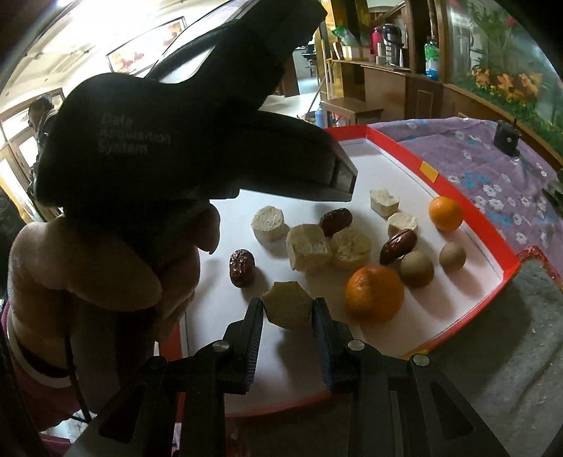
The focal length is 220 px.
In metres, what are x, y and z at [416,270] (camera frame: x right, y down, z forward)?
(0.085, 0.013, 0.121)

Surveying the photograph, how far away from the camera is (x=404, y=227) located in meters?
0.145

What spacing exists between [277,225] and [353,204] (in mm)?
76

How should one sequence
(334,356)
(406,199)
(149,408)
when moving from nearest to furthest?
(149,408) < (334,356) < (406,199)

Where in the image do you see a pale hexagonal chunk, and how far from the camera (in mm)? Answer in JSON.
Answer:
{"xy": [287, 304], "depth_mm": 118}

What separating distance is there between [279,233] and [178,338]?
110 millimetres

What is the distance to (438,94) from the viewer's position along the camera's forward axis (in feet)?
2.704

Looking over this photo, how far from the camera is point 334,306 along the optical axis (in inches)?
5.26

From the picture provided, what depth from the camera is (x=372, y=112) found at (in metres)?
1.068

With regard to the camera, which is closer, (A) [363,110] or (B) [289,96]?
(A) [363,110]

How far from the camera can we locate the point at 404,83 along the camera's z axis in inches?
35.31

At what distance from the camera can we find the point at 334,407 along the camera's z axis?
0.099m

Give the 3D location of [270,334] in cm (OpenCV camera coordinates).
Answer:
(-0.8, 5.3, 13.0)

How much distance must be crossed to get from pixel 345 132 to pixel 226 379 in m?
0.303

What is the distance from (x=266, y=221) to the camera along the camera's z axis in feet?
0.547

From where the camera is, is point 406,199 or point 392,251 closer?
point 392,251

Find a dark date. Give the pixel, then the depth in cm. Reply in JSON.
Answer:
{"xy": [242, 268], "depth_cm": 14.5}

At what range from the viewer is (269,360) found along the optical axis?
0.120 metres

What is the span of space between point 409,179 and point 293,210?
0.139 m
